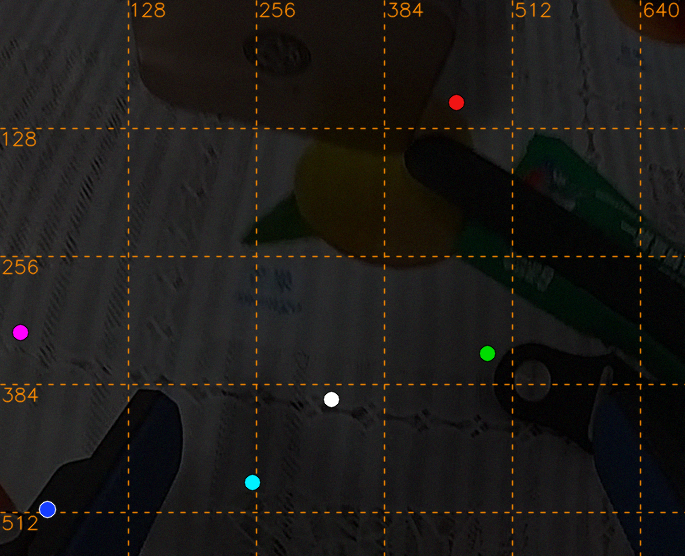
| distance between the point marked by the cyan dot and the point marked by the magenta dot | 6.9 cm |
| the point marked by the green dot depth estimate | 16.4 cm |
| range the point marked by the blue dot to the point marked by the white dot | 8.5 cm |
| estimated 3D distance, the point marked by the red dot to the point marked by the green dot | 8.3 cm |
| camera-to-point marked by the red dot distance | 19.5 cm |
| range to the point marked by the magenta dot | 14.6 cm |
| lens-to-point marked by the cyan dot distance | 14.4 cm |
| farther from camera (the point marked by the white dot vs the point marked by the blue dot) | the point marked by the white dot |
